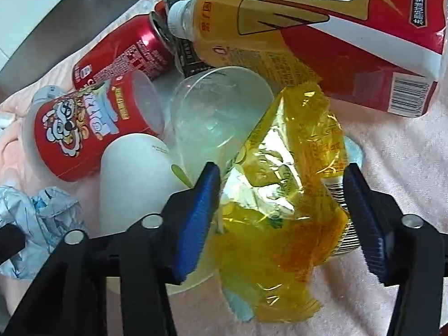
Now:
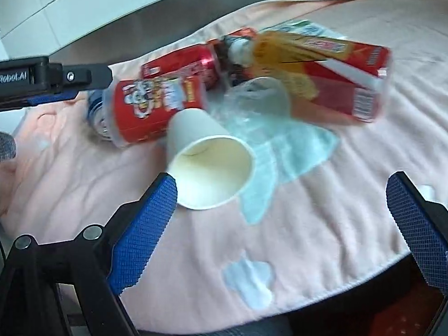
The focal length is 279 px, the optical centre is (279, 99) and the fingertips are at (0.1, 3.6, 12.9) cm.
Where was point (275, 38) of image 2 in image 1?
out of view
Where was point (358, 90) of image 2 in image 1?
[400, 76]
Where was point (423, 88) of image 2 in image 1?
out of view
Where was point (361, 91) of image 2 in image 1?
[406, 77]
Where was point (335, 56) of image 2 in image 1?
[342, 11]
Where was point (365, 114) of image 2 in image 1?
[411, 110]
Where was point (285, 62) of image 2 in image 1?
[249, 32]
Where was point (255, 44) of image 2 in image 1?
[197, 7]
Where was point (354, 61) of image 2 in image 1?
[381, 19]
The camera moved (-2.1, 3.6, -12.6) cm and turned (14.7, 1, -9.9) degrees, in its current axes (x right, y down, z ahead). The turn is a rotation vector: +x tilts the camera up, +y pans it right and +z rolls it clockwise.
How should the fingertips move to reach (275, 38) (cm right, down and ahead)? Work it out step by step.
In image 1: out of view, so can't triangulate
Depth ≈ 28.5 cm
Right of the camera = (x − centre x) × depth / focal length = (275 − 279) × 28.5 / 279 = -0.4 cm
Down from the camera = (y − centre y) × depth / focal length = (38 − 99) × 28.5 / 279 = -6.2 cm
From the fingertips = (right, down, depth) − fingertips = (-0.4, -6.2, 28.5) − (0.1, 3.6, 12.9) = (-0.5, -9.8, 15.6) cm
Between the fingers? no
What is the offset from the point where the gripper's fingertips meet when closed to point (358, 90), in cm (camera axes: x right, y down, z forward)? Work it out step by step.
In image 1: (400, 76)
Lens distortion: small
With the camera's turn undone = (400, 76) rotated by (-14.7, -1, 9.9) degrees = (393, 169)
Shift in y = 169 − 90 = 79 px
Pixels from centre = 169 − 99 = 70 px
Depth = (focal length × move down − pixels from centre × move ahead) / shift = (279 × 3.6 − 70 × (-12.6)) / 79 = (1004.4 − (-882)) / 79 = 1886.4 / 79 = 23.9 cm
Right of the camera ≈ 6.9 cm
Down from the camera ≈ -0.7 cm
From the fingertips = (right, down, depth) − fingertips = (6.9, -0.7, 23.9) − (0.1, 3.6, 12.9) = (6.8, -4.3, 11.0) cm
Between the fingers? no
